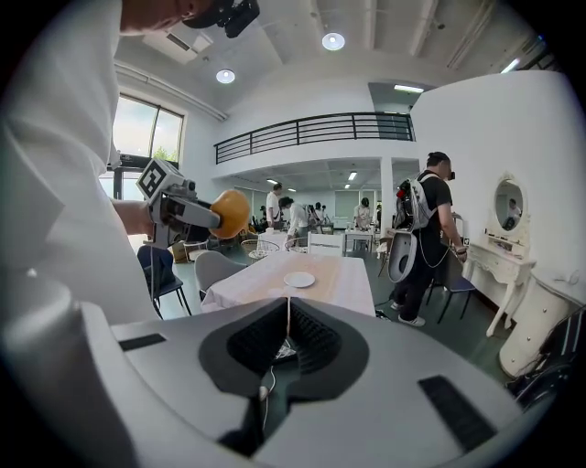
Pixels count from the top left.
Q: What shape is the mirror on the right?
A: Oval
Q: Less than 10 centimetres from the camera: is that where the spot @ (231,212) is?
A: no
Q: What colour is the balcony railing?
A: Black
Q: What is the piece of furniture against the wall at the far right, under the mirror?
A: It is a white dressing table with curved legs.
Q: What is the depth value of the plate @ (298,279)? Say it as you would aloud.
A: sixty-eight centimetres
